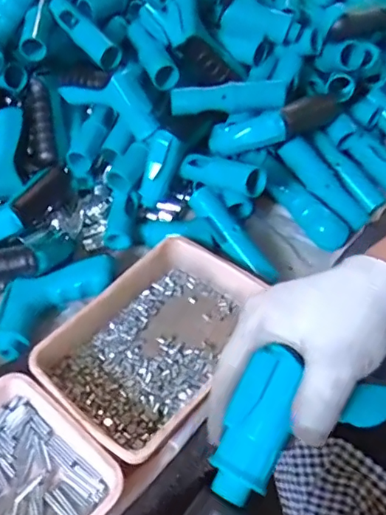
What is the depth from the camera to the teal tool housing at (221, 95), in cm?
55.2
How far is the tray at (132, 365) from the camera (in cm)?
46.0
